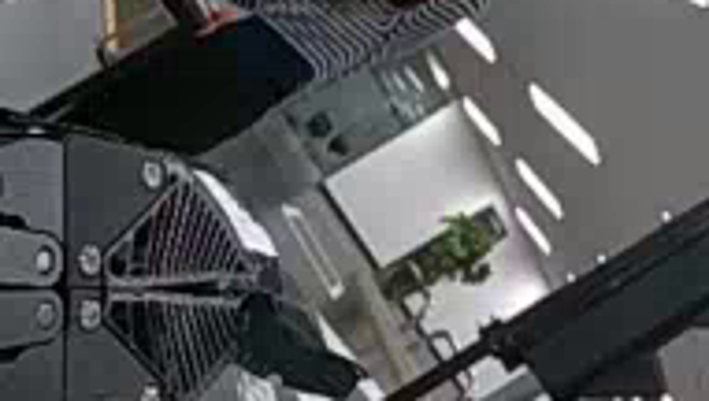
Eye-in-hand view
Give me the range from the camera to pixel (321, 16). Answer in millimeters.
2281 millimeters

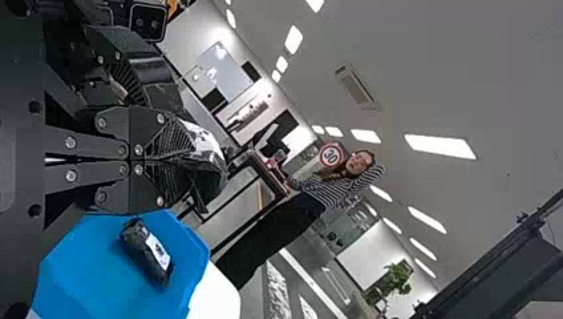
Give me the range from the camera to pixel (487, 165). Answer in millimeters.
3049 millimeters

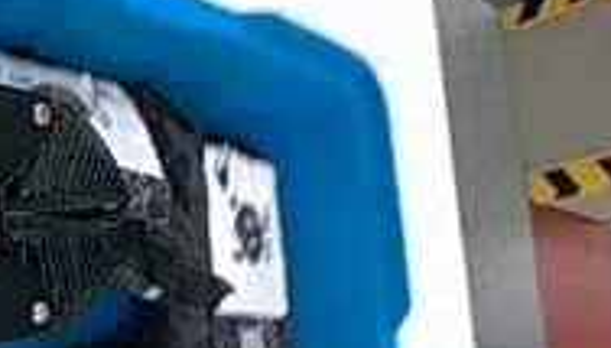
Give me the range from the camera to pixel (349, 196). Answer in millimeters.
318 millimeters

